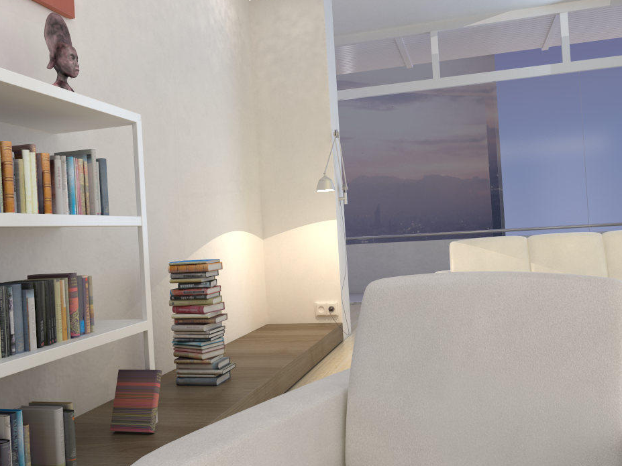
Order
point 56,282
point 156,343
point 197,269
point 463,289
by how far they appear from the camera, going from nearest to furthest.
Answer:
point 463,289, point 56,282, point 197,269, point 156,343

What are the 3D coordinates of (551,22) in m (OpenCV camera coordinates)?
(3.08, -2.70, 7.63)

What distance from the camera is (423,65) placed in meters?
14.1

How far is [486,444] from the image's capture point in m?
1.24

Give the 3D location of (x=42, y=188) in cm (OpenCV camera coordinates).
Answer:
(-97, -16, 214)

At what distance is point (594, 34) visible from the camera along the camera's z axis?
8.26 m

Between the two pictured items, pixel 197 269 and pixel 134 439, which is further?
pixel 197 269

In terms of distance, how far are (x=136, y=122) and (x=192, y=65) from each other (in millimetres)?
1780

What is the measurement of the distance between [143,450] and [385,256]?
6.85m

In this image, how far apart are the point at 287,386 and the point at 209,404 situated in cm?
86

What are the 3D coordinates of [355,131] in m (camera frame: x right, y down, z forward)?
(0.96, -2.19, 12.75)

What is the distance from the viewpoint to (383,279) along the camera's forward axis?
5.11ft

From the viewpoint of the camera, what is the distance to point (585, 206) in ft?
23.6

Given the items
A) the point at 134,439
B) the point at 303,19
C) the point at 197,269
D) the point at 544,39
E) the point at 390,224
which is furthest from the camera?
the point at 390,224

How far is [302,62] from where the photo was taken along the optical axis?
5.39 metres

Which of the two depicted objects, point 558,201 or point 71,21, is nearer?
point 71,21

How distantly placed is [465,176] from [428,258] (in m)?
5.79

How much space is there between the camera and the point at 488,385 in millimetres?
1272

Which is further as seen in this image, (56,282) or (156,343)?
(156,343)

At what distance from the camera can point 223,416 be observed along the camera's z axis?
2760mm

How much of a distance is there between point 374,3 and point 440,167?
7.29 metres

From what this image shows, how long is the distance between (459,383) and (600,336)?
0.99 ft

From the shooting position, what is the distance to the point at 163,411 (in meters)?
2.85
